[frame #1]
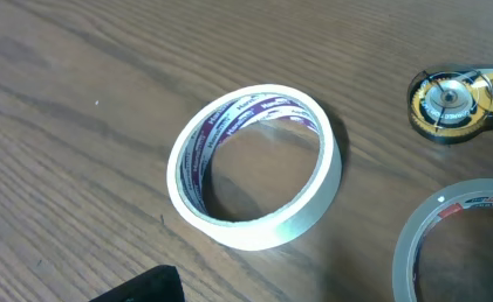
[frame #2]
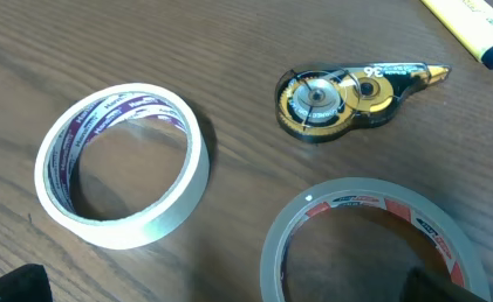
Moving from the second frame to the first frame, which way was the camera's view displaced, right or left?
left
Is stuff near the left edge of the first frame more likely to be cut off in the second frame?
yes
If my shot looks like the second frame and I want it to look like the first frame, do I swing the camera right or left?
left
